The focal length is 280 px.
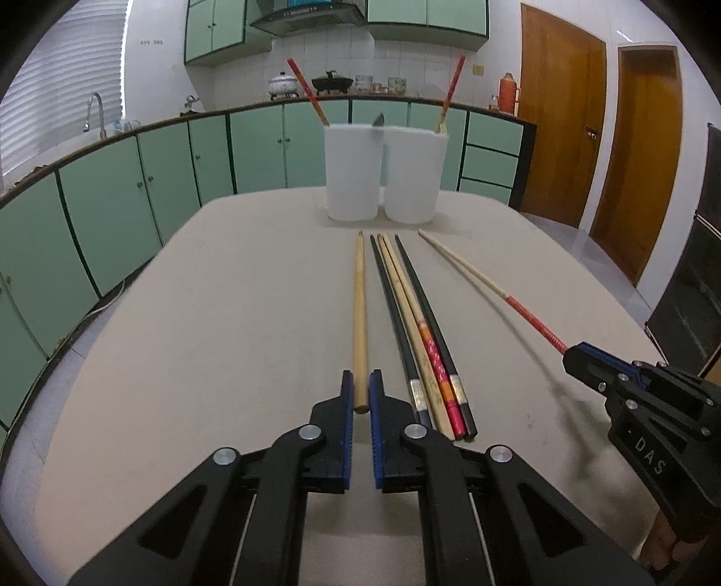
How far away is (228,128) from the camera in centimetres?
156.4

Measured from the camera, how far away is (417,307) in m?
0.209

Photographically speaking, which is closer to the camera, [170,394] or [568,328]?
[170,394]

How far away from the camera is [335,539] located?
0.296 feet

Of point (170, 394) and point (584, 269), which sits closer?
point (170, 394)

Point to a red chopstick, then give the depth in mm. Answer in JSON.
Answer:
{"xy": [311, 97], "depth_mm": 239}

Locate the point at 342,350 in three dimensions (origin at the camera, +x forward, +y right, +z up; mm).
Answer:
(179, -12, -28)

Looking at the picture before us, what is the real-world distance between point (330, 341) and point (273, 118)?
195.1cm

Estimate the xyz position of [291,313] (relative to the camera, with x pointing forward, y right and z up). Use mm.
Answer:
(206, -53, -5)

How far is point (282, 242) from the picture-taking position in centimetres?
29.5

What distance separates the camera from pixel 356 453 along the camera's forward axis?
12.5 centimetres

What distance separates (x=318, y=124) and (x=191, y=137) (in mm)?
841

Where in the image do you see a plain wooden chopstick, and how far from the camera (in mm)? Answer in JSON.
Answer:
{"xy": [359, 315], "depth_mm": 181}

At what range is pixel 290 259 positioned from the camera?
26.7cm

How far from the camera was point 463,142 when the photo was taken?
1.413 meters

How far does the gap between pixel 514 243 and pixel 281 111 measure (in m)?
1.837

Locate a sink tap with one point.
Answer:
(101,112)

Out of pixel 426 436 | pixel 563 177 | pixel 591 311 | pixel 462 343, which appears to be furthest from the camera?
pixel 563 177

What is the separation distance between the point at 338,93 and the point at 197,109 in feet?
4.109

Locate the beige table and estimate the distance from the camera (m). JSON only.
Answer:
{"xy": [225, 315], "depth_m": 0.201}

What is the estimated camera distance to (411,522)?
9.7cm
